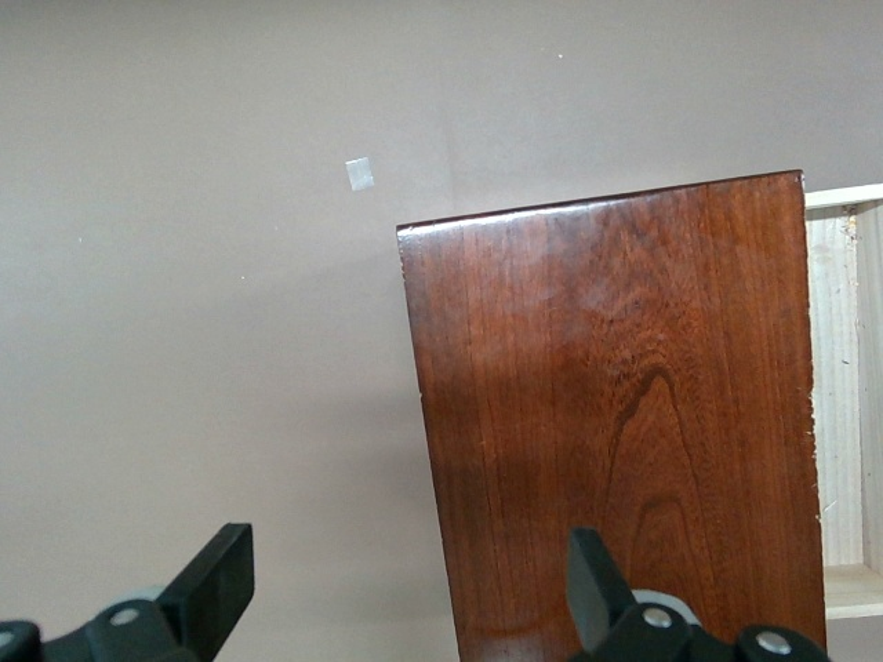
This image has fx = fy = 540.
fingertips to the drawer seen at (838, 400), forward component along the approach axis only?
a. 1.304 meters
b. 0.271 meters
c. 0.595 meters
b.
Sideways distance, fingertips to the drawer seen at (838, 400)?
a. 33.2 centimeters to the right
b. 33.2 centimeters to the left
a.
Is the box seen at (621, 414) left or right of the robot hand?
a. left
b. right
b.
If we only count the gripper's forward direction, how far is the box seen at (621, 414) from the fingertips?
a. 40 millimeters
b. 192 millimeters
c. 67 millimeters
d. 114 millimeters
b.
